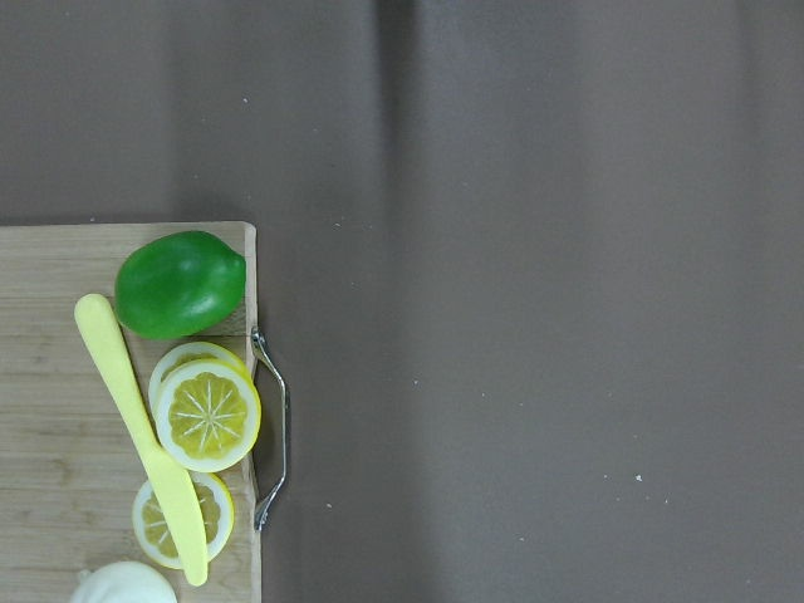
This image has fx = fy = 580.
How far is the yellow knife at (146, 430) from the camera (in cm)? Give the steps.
True size ≈ 16.7 cm
Endpoints: (86, 295), (208, 570)
Size in pixels = √((208 − 86)² + (570 − 295)²) = 301 px
Distance from the camera = focal length × true size ÷ size in pixels = 580 × 16.7 ÷ 301 = 32.2 cm
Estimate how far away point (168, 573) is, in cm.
32.9
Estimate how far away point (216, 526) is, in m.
0.322
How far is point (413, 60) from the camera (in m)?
0.333
